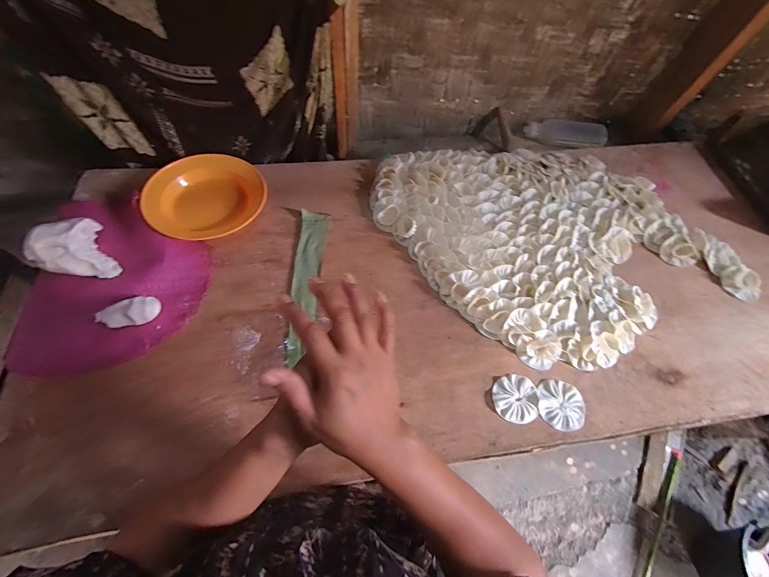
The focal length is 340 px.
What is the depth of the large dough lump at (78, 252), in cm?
56.3
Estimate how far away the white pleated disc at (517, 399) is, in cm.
55.1
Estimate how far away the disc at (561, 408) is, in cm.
55.0
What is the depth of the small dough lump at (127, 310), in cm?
54.1
